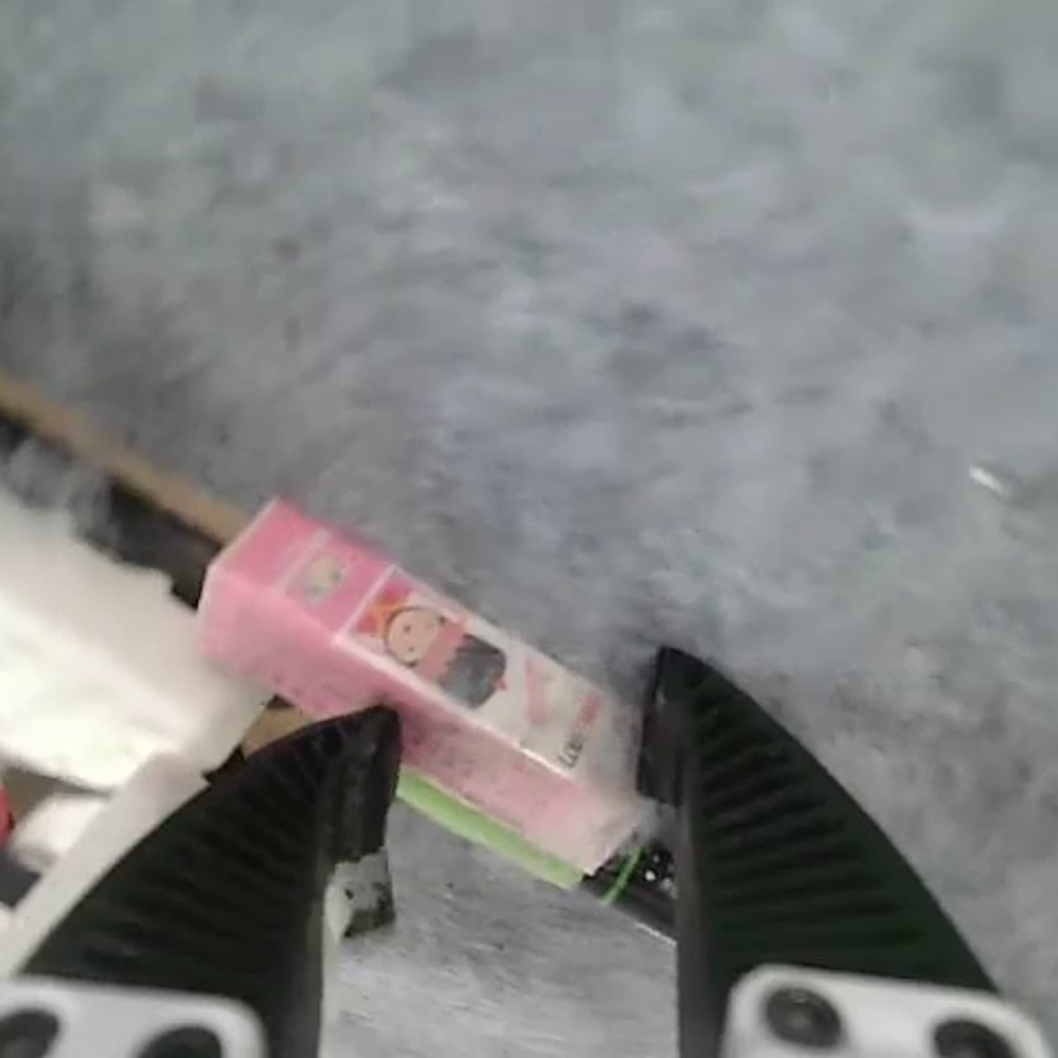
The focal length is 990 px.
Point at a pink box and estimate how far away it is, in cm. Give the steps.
Pixel: (314, 616)
Endpoints: (404, 733), (473, 613)
Span in the image = sqrt((473 - 404)^2 + (733 - 613)^2) = 138 px
True span ≈ 1.9 cm
Depth = focal length * true span / span in the image = 990 * 1.9 / 138 = 13.6 cm
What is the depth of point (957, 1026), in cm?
7.4
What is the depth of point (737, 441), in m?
0.111
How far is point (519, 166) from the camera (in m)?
0.101
